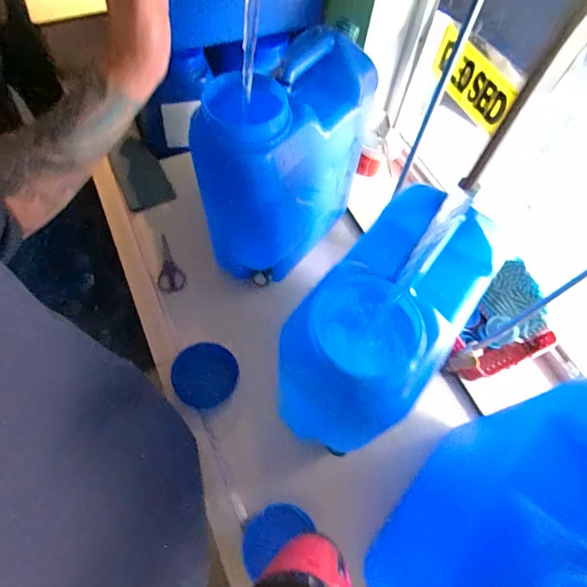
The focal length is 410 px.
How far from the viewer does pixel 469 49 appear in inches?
29.33

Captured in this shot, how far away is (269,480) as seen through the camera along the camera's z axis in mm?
715

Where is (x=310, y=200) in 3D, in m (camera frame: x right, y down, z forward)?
(0.030, -0.157, 0.691)

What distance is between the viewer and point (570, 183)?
700mm

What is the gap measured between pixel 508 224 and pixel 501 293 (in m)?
0.142

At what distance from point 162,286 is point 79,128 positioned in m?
0.473

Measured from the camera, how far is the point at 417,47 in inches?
33.92

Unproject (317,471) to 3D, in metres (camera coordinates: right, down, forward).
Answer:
(0.042, 0.312, 0.716)

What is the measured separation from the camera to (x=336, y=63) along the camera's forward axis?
2.011 feet

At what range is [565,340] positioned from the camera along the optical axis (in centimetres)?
78.2

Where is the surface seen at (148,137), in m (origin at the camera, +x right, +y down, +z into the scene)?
(-0.343, -0.369, 0.965)

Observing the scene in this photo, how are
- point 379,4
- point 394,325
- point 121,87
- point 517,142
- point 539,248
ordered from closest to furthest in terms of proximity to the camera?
point 121,87
point 394,325
point 517,142
point 539,248
point 379,4

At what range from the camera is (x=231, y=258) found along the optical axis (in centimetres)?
78.6

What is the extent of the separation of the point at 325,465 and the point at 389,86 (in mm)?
862

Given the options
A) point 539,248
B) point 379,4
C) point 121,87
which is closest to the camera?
point 121,87

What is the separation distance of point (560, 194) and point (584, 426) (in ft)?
1.502

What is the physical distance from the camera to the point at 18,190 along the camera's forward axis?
41.2 centimetres

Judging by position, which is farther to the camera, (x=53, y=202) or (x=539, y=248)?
(x=539, y=248)

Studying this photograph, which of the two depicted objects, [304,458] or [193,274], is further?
[193,274]

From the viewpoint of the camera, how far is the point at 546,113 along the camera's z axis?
0.647 m

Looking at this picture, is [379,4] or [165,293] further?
[379,4]

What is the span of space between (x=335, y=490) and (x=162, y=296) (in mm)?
496

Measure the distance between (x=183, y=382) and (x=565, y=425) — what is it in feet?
1.935
